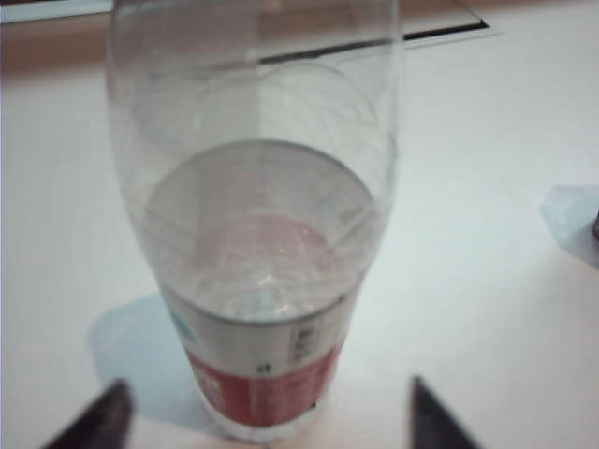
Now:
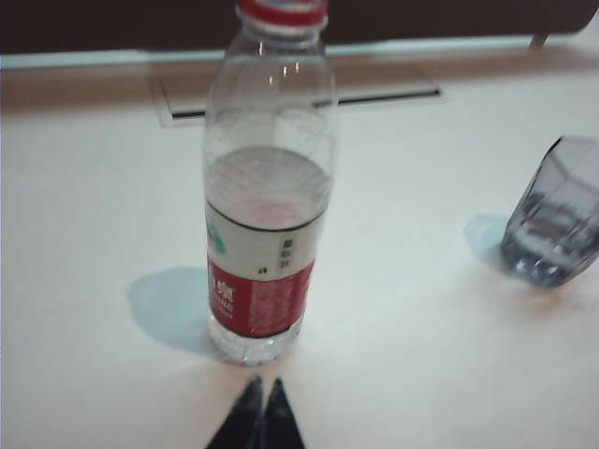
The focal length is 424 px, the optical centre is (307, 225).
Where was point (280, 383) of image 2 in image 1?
out of view
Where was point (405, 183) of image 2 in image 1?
[455, 146]
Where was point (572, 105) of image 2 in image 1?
out of view
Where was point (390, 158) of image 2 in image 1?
[432, 111]
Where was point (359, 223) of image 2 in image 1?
[399, 208]
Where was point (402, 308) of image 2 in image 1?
[468, 333]
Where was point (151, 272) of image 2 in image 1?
[121, 303]
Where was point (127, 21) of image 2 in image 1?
out of view
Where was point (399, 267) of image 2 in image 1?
[457, 270]
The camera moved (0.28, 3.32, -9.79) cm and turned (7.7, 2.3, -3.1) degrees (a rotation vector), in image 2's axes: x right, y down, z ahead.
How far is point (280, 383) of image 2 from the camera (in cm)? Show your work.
Match in image 1: out of view, so can't triangulate
Estimated depth: about 27.7 cm
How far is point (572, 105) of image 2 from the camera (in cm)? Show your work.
Match in image 1: out of view, so can't triangulate
Estimated depth: about 63.8 cm
